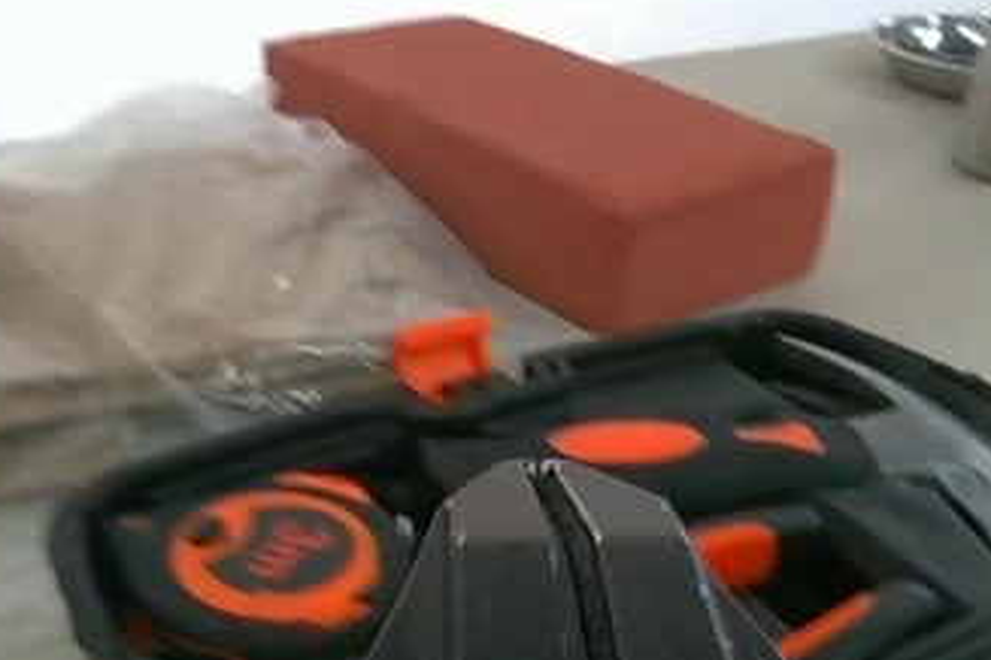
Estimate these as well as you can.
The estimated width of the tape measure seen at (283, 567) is 6 cm.
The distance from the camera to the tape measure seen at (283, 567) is 25 cm.
